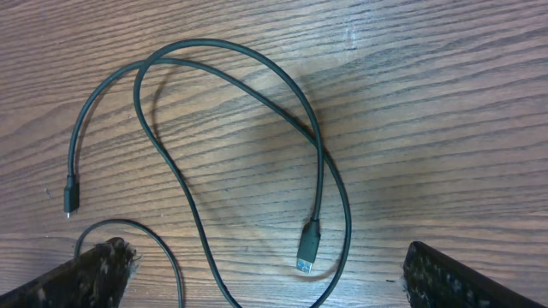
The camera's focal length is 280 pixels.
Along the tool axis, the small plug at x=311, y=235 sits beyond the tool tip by 9.5 centimetres.
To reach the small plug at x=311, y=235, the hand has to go right.
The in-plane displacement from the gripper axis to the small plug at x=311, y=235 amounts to 3.0 centimetres right and 7.5 centimetres down.
